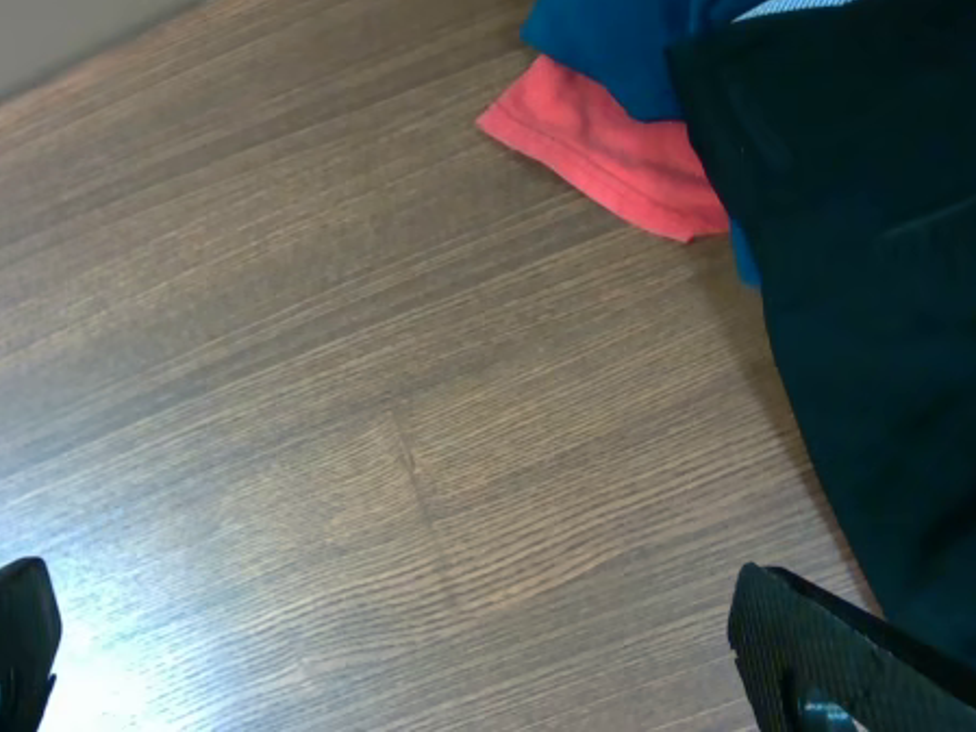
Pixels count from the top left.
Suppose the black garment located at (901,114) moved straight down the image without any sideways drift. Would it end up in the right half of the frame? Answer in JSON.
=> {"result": "yes"}
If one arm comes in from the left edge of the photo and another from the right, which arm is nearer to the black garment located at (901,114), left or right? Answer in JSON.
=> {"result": "right"}
